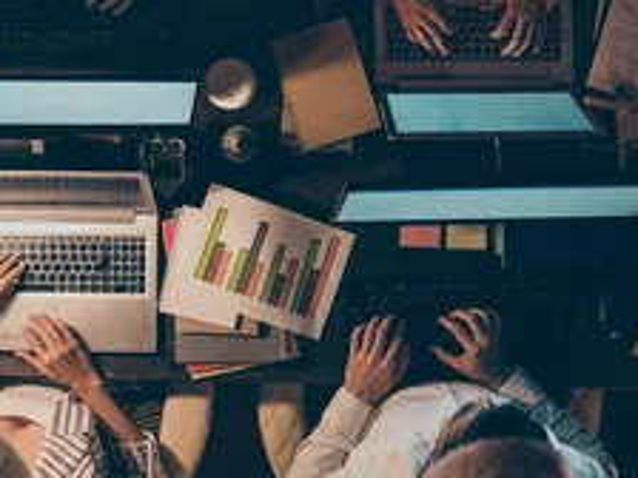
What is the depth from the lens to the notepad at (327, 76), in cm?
223.0
